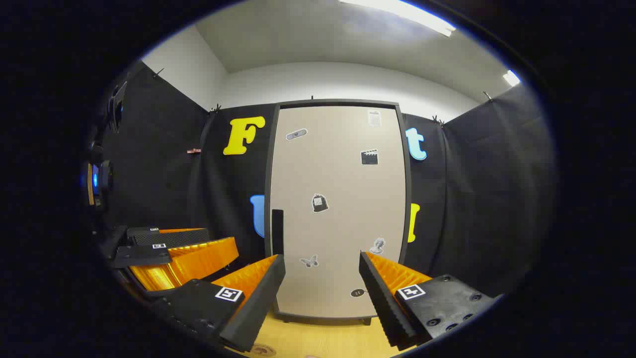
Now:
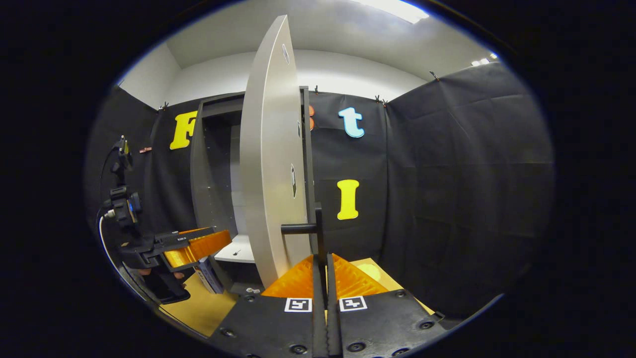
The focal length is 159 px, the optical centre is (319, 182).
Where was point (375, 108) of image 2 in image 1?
[434, 129]
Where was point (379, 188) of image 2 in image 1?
[437, 212]
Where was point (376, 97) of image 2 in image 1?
[434, 118]
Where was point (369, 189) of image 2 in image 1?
[428, 213]
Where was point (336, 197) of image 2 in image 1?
hidden
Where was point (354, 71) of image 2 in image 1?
[411, 91]
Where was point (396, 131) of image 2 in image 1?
[455, 154]
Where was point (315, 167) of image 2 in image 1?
hidden
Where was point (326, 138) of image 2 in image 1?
hidden
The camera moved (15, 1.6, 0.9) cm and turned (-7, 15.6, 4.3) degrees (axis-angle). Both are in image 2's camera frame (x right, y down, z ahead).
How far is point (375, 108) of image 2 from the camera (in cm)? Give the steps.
In image 1: (434, 129)
Lens distortion: too large to triangulate
Estimated depth: about 110.5 cm
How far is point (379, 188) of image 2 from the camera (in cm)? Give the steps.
In image 1: (437, 212)
Lens distortion: too large to triangulate
Estimated depth: about 111.2 cm
